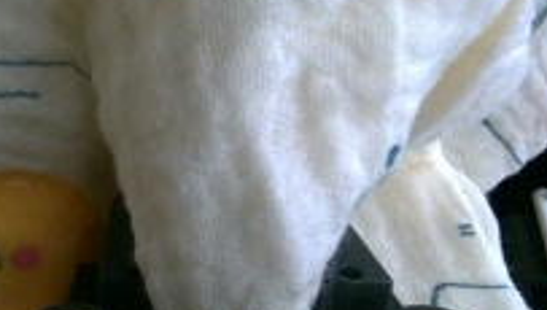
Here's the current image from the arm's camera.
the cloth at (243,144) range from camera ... 0.069 meters
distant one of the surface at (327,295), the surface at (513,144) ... the surface at (513,144)
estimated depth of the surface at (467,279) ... 0.104 meters
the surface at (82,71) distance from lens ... 0.083 meters
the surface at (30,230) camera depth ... 0.086 meters
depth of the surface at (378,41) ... 0.077 meters
